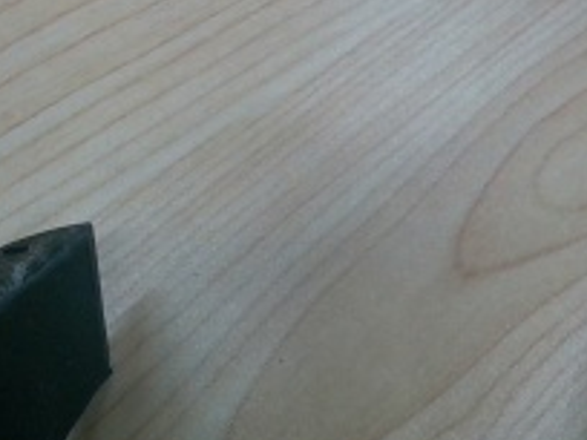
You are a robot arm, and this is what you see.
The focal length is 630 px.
The 3D distance between the point at (113, 61) and the point at (7, 162) comes to 3 cm.
Measured from the camera, the point at (188, 145) is 12 cm away.
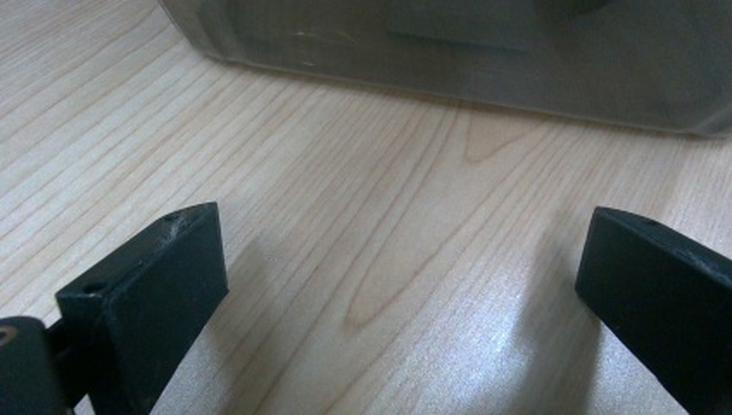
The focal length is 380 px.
The 3D distance between the point at (415, 172) and the point at (456, 68) comes to 3 cm.
Measured from the camera, the point at (195, 303) is 7 cm away.
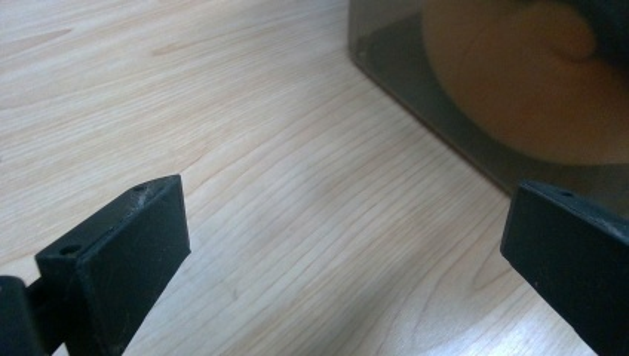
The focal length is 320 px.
The 3D distance between the point at (381, 123) and the point at (34, 114) comes to 20 cm.
Measured from the camera, the point at (410, 74) is 18 cm away.
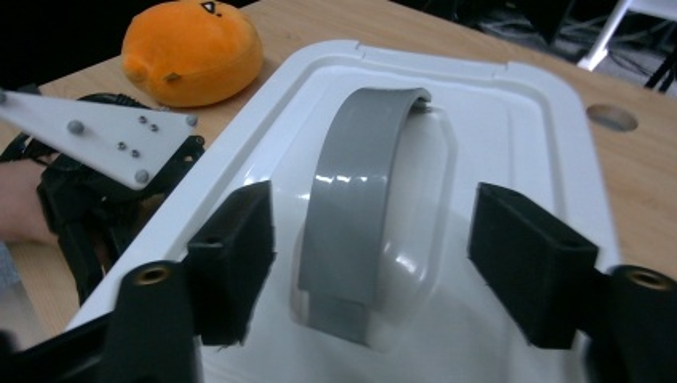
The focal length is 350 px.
The 3D distance between the point at (47, 94) and the point at (139, 112) comes to 36 cm.
Measured from the camera, the point at (224, 267) is 7 cm away.
